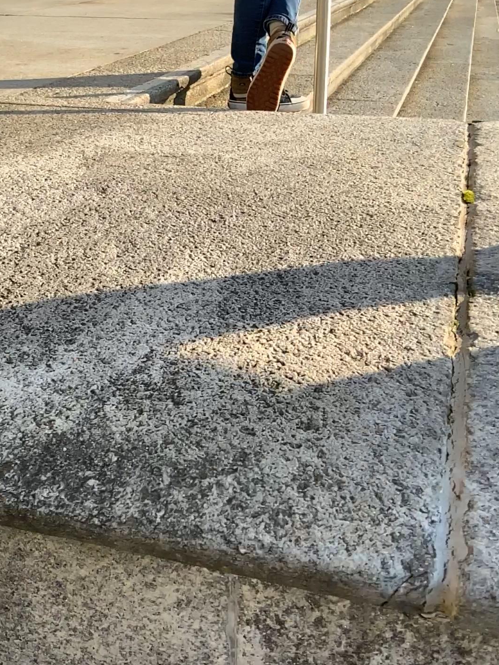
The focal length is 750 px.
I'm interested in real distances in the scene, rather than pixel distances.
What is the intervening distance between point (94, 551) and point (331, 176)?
75cm

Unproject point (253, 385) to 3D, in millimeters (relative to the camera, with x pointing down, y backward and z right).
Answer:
(48, -684, 3)

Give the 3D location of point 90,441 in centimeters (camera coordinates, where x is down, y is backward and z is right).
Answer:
(9, -62, -13)

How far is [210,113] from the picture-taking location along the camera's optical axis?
1.73 metres

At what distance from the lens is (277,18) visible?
8.02ft

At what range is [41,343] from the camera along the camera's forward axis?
0.75 metres

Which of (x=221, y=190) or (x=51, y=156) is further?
(x=51, y=156)

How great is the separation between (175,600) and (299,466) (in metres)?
0.24

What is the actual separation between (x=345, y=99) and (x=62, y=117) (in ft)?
6.96

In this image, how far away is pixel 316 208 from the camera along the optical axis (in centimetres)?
109

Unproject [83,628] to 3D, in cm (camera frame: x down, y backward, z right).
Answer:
(32, -79, -18)

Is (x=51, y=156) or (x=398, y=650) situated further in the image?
(x=51, y=156)

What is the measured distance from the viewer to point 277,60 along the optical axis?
244 cm

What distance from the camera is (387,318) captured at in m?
0.80

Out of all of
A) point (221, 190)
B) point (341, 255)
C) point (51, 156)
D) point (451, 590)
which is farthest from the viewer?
point (51, 156)

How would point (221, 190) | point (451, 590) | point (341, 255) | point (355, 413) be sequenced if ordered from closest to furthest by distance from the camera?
point (451, 590) → point (355, 413) → point (341, 255) → point (221, 190)

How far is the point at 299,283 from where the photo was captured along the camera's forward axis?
877 millimetres

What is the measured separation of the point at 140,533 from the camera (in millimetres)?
540

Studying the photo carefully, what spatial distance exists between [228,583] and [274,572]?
194 millimetres

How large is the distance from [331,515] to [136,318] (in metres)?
0.34

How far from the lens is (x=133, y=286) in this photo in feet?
2.85

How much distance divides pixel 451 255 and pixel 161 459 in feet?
1.68

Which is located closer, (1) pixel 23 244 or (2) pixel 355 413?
(2) pixel 355 413
